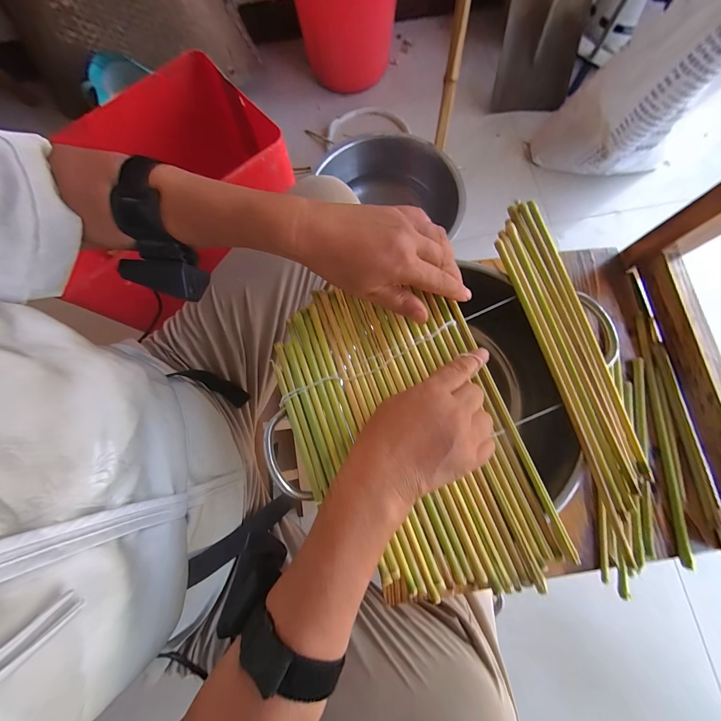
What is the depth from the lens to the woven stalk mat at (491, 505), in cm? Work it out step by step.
Edges: (316, 292), (460, 593)
Physical span across the line of sight: about 29.9 cm
Span in pixels = sqrt((460 - 316)^2 + (593 - 292)^2) = 334 px
Focal length: about 310 px
Distance from the camera = focal length * physical span / span in pixels = 310 * 29.9 / 334 = 27.8 cm
